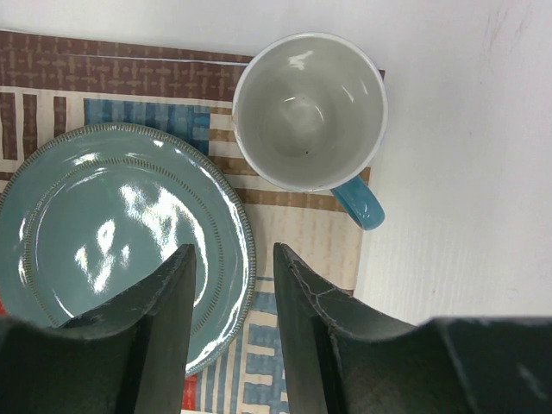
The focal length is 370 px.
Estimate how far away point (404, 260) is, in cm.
30.5
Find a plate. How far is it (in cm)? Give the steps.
Pixel: (118, 194)
Endpoints: (2, 195), (254, 280)
Apparent span = √((254 - 2)² + (280 - 195)²) = 266 px
True span ≈ 21.4 cm
Depth = focal length × true span / apparent span = 370 × 21.4 / 266 = 29.8 cm
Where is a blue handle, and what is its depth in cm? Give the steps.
Pixel: (356, 198)
Endpoints: (348, 212), (372, 194)
Apparent span = √((372 - 348)² + (212 - 194)²) = 30 px
True span ≈ 1.7 cm
Depth = focal length × true span / apparent span = 370 × 1.7 / 30 = 21.0 cm
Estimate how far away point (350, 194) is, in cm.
21.6
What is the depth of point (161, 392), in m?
0.08
